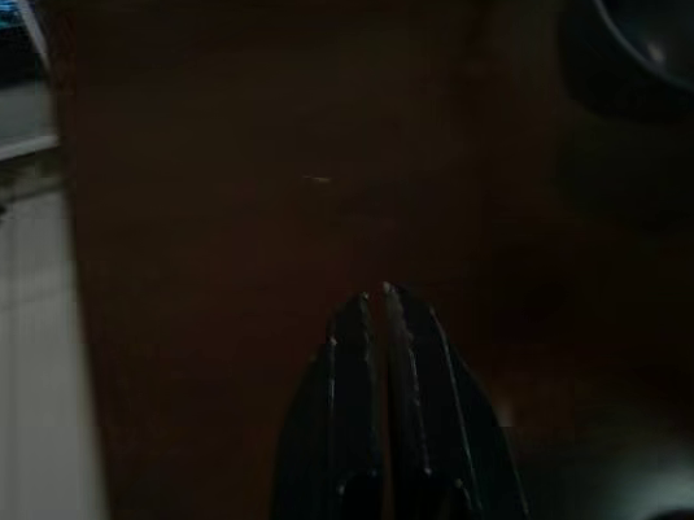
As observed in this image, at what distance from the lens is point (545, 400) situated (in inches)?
8.53

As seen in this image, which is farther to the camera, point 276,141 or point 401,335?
point 276,141

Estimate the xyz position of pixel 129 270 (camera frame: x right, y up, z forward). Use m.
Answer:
(-0.110, -0.005, 0.266)

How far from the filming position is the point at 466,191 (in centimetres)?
29.5

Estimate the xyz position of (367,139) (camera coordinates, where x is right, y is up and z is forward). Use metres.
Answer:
(0.013, 0.074, 0.325)

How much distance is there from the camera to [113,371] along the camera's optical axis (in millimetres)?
234

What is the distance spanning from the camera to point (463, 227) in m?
0.277

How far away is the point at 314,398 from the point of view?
0.263 feet

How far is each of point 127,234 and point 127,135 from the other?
8.7cm

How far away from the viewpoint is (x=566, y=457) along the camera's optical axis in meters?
0.203

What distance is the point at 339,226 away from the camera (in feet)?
0.917

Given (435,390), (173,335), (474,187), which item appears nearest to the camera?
(435,390)

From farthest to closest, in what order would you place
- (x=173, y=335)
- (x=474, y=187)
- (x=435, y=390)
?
(x=474, y=187)
(x=173, y=335)
(x=435, y=390)

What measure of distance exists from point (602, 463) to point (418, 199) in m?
0.151

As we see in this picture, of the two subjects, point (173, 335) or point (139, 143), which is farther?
point (139, 143)

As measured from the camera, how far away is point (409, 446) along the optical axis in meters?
0.071

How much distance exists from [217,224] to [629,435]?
0.687 feet

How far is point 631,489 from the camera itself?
0.643ft

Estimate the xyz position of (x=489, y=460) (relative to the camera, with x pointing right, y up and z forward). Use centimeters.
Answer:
(1.8, -2.6, 7.1)

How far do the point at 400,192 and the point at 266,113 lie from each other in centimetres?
11.2

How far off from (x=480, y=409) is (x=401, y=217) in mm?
210

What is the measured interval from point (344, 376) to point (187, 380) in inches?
6.45

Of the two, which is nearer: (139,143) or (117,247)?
(117,247)
